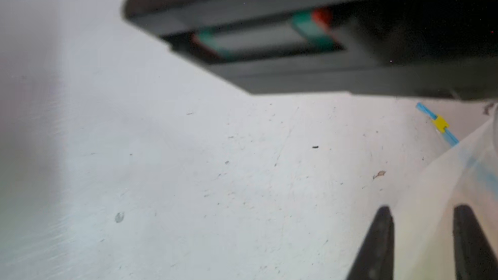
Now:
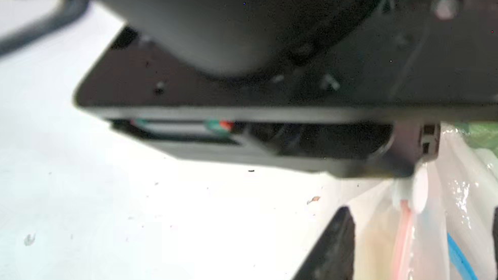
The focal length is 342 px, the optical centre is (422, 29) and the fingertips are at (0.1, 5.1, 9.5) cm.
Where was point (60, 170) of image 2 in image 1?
[140, 151]
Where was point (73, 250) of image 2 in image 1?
[158, 226]
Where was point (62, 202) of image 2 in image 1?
[144, 181]
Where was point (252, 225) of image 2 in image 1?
[320, 201]
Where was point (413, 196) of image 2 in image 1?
out of view
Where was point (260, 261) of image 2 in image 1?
[331, 237]
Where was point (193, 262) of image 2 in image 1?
[268, 239]
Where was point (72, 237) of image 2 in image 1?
[157, 214]
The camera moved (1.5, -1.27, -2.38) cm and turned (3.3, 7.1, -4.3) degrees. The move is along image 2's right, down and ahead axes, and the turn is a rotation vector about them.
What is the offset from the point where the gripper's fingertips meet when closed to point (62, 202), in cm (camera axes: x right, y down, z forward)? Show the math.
Match in image 1: (144, 181)
Lens distortion: small, but non-square pixels can throw off triangulation
Estimated depth ≈ 21.4 cm
Right of the camera ≈ -22.6 cm
Down from the camera ≈ 10.1 cm
From the fingertips = (right, down, depth) - fingertips = (-22.6, 10.1, 21.4) - (0.1, 5.1, 9.5) = (-22.7, 5.0, 11.9) cm
Between the fingers? no
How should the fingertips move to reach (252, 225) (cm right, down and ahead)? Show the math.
Match in image 1: (320, 201)
Lens distortion: small
Corrected for the turn = (320, 201) rotated by (-3.3, -7.1, 4.3) degrees = (253, 225)
Parallax in x = 253 - 252 = 1 px, too small to triangulate
Estimated depth ≈ 25.5 cm
Right of the camera ≈ -12.6 cm
Down from the camera ≈ 13.6 cm
From the fingertips = (right, down, depth) - fingertips = (-12.6, 13.6, 25.5) - (0.1, 5.1, 9.5) = (-12.7, 8.5, 16.0) cm
Between the fingers? no
